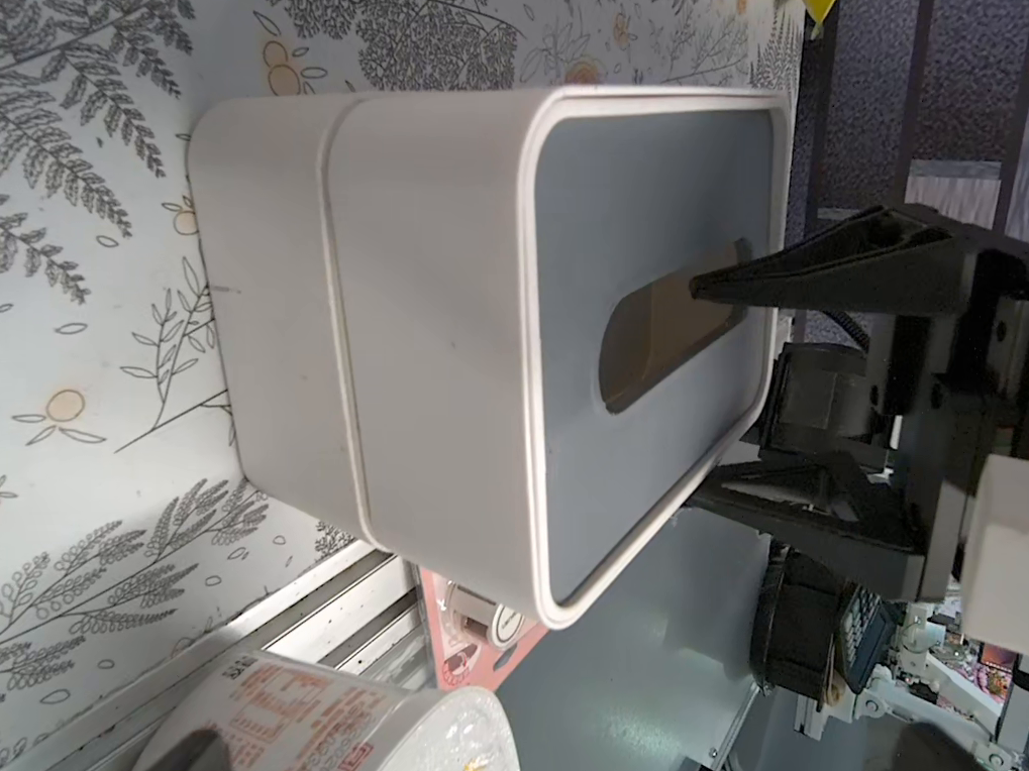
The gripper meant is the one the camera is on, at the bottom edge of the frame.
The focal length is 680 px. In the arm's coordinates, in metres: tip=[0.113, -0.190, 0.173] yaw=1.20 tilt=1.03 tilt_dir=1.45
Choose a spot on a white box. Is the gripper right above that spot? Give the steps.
White box: pixel (432, 237)
Where the gripper would land: (39, 495)
Offset right in the image ≈ 0.044 m
Offset up in the image ≈ 0.061 m
Image right, in the arm's axes = (cos(yaw), sin(yaw)) = (cos(1.20), sin(1.20)) = (0.362, 0.932)
Image up, in the arm's axes = (-sin(yaw), cos(yaw)) = (-0.932, 0.362)
Move = offset right * image right + offset up * image up = 0.044 * (0.362, 0.932) + 0.061 * (-0.932, 0.362) = (-0.041, 0.063) m
Target = tip + move = (0.113, -0.190) + (-0.041, 0.063) = (0.072, -0.127) m
Distance to move = sqrt((-0.041)^2 + 0.063^2) = 0.075 m
Lined up (within 0.02 m)? 0.075 >= 0.02, so no
